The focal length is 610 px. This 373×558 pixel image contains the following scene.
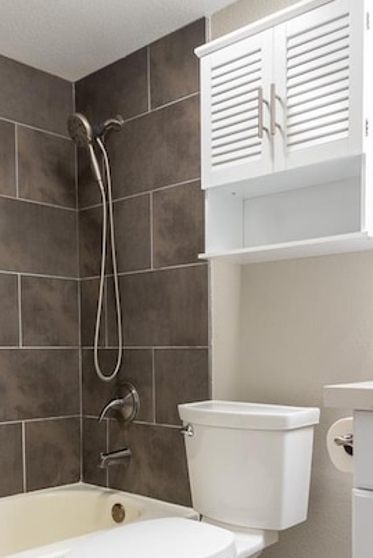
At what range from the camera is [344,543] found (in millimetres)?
1780

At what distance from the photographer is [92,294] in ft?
8.84

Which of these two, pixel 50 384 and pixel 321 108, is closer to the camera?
pixel 321 108

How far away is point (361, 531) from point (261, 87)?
1327 millimetres

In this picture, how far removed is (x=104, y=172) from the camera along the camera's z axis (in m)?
2.66

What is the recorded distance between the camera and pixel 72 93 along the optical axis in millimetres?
2880

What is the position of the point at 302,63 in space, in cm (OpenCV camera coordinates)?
(33, -59, 183)

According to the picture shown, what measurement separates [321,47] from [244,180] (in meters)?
0.42

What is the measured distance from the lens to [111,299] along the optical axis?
259 centimetres

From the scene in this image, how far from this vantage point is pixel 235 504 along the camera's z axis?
1775 mm

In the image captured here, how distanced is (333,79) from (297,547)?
143 centimetres

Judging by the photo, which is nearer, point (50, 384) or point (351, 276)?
point (351, 276)

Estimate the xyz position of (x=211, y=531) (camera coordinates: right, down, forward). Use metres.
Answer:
(0.07, 0.69, 1.57)

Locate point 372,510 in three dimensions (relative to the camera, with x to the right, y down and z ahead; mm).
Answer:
(357, 445, 1100)

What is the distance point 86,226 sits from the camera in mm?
2745

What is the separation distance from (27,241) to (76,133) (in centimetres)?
47

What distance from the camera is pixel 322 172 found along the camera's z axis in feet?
6.17

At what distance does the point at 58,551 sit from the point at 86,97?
189 cm

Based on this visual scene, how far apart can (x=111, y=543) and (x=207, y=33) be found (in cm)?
177

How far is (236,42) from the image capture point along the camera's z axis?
2024 millimetres
